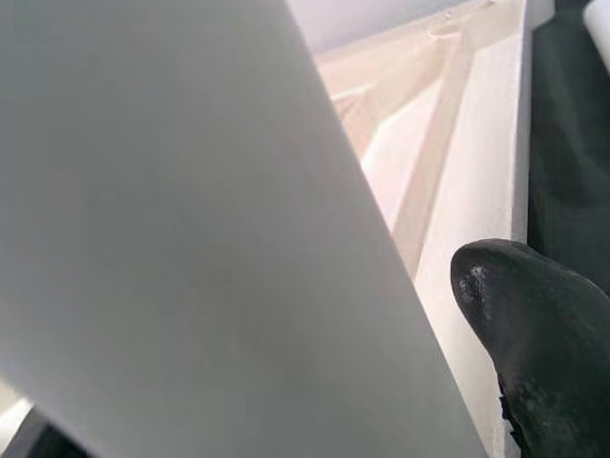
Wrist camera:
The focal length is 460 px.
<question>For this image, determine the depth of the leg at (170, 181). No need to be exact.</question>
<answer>6 centimeters</answer>
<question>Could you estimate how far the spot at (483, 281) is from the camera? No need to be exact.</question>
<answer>8 centimeters</answer>
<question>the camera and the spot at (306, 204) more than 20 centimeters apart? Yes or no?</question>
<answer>No</answer>
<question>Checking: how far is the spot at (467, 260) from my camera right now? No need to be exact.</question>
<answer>9 centimeters</answer>
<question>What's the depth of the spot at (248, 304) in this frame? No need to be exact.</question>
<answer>6 centimeters</answer>
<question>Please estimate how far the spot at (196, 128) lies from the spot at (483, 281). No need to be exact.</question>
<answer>6 centimeters</answer>
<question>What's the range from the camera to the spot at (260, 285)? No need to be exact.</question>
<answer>7 centimeters</answer>
